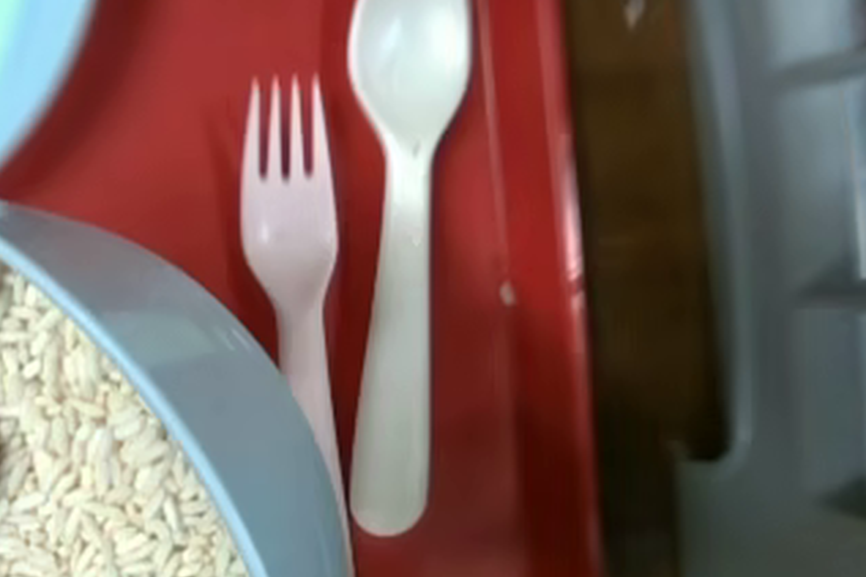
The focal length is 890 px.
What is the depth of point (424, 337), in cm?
23.6
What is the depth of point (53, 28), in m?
0.201
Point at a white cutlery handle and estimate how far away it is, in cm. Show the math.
Position in the image: (389, 449)
Opposite edges: (386, 535), (405, 152)
Size in pixels = sqrt((405 - 386)^2 + (535 - 152)^2) = 383 px
Actual size: about 10.2 cm
Distance = focal length * actual size / size in pixels = 890 * 10.2 / 383 = 23.7 cm
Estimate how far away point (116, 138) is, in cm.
22.4
